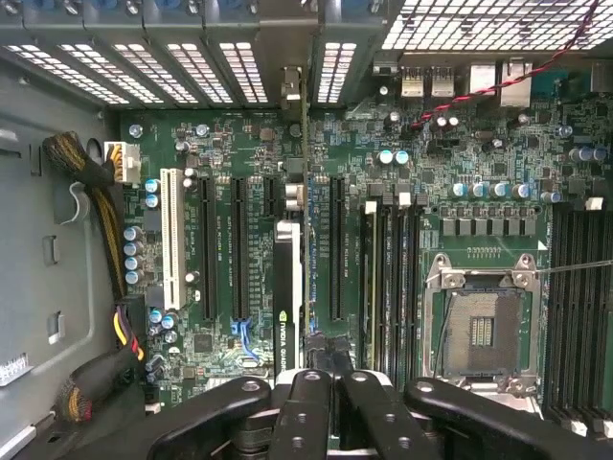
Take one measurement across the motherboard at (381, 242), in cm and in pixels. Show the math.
True size ≈ 27.1 cm
Edge pixels: (126, 244), (551, 242)
Apparent size = √((551 - 126)² + (244 - 242)²) = 425 px
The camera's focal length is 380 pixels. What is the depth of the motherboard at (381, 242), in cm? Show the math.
Depth = focal length × true size / apparent size = 380 × 27.1 / 425 = 24.2 cm
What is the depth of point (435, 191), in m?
0.24
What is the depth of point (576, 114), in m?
0.24
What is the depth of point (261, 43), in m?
0.14
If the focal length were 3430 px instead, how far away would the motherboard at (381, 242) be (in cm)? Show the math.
Depth = focal length × true size / apparent size = 3430 × 27.1 / 425 = 218.7 cm
